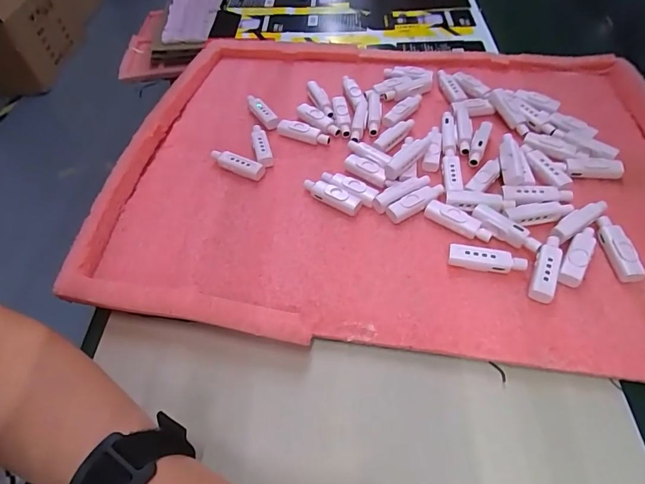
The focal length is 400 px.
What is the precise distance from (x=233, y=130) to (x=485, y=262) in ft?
0.911

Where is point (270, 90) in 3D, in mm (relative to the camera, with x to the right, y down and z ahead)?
(-63, -184, 482)

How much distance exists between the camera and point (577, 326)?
278 millimetres

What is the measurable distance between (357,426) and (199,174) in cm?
26.7

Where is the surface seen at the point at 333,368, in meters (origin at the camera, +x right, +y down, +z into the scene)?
(0.008, 0.090, 0.283)

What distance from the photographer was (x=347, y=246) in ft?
1.079

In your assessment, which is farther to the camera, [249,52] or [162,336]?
[249,52]

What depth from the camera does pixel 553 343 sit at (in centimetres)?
27.3

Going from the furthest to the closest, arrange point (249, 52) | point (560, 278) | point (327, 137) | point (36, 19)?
point (36, 19), point (249, 52), point (327, 137), point (560, 278)

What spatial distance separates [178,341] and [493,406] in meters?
0.228

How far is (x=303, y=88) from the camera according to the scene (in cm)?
46.6

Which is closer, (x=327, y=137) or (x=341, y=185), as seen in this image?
(x=341, y=185)

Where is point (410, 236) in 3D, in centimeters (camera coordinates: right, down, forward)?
(7.4, -0.4, 33.4)

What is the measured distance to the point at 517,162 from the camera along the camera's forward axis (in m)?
0.348

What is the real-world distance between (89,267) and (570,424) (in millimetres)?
362

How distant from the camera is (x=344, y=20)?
600 millimetres

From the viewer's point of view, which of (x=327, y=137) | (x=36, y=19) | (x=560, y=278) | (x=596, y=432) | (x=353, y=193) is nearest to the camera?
(x=596, y=432)

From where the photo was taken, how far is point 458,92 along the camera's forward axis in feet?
1.446

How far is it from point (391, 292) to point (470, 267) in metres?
0.064

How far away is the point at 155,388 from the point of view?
0.275 metres

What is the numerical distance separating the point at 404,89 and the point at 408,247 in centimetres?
20.6

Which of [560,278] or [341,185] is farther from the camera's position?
[341,185]

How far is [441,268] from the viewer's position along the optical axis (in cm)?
31.3
